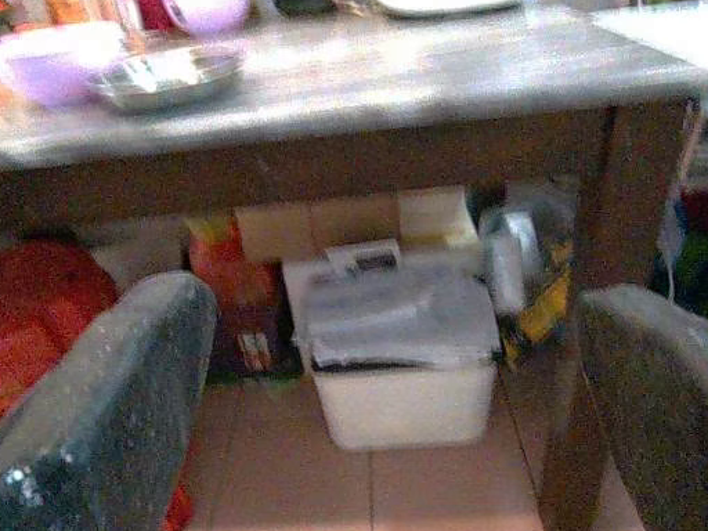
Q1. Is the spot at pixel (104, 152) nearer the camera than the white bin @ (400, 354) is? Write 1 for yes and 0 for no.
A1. 1

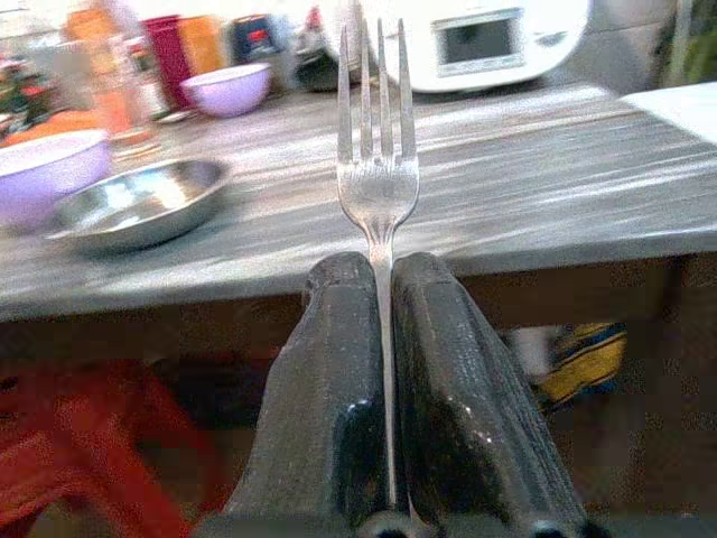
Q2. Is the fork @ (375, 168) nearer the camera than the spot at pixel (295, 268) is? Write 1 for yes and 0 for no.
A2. 1

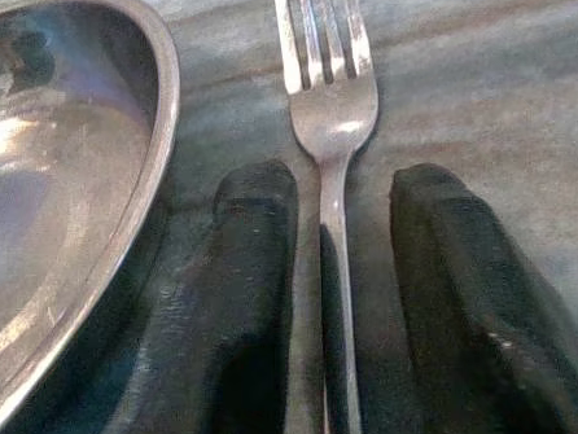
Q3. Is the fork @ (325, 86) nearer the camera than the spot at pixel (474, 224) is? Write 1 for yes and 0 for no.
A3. 0

